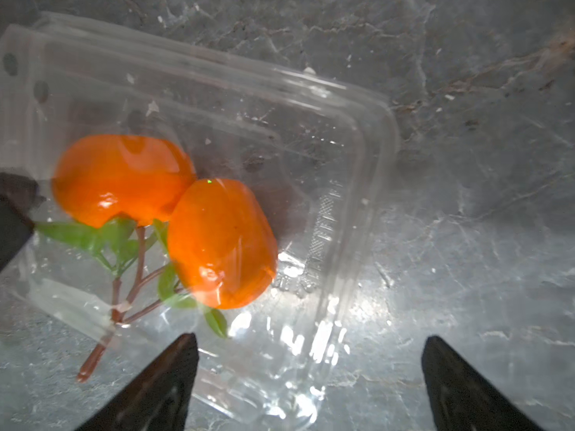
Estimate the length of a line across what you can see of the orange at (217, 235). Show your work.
Real size ≈ 6.6 cm
Opposite edges: (195, 182), (246, 304)
Size in the image = √((246 − 195)² + (304 − 182)²) = 132 px
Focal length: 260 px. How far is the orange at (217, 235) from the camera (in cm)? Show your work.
Distance = focal length × real size ÷ size in the image = 260 × 6.6 ÷ 132 = 13.0 cm
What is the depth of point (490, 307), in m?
0.147
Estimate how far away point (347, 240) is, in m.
0.160
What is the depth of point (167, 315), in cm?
20.2
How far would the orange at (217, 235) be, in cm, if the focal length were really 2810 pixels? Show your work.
Distance = focal length × real size ÷ size in the image = 2810 × 6.6 ÷ 132 = 140.5 cm
